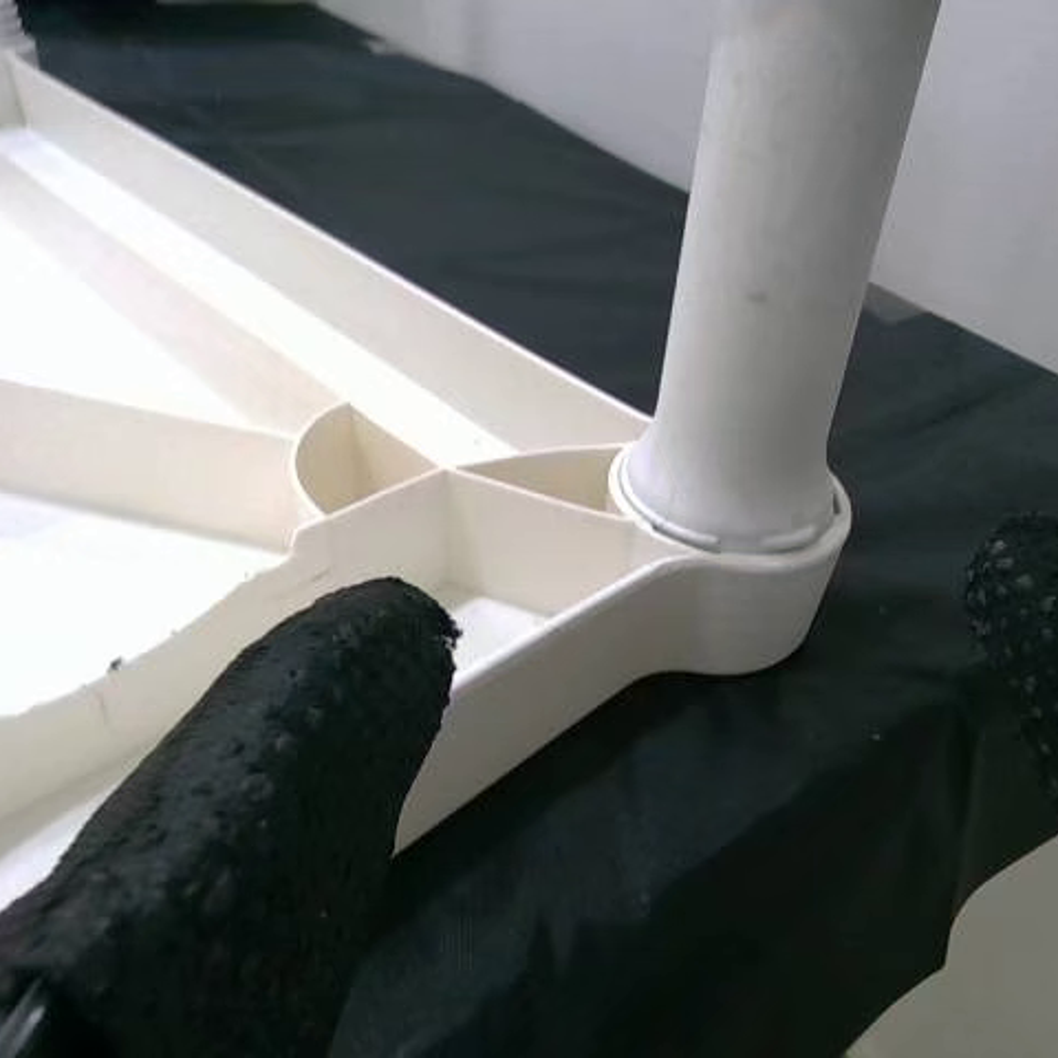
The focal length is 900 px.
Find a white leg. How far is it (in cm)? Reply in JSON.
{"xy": [814, 82], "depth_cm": 17.4}
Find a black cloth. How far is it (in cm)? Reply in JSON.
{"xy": [730, 865], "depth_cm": 20.9}
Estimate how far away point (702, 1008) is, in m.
0.205
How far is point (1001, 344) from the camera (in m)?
0.494
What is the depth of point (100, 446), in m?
0.259
